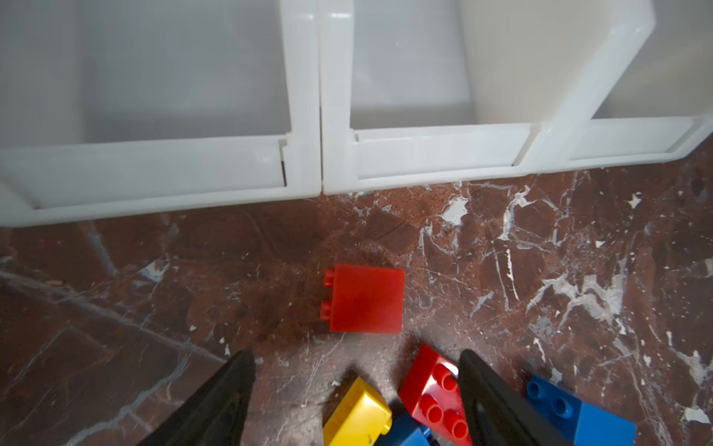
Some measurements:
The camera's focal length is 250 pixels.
Q1. What's the grasp width for the red lego at x=365, y=309 in centimetres?
A1. 3.8

Q2. How far apart are the red lego at x=365, y=309 and the yellow brick at x=360, y=419 in real space, point to point in centimetres?
A2. 5.0

Q3. What depth does the camera see the yellow brick at x=360, y=419 at in centimetres?
A3. 12.6

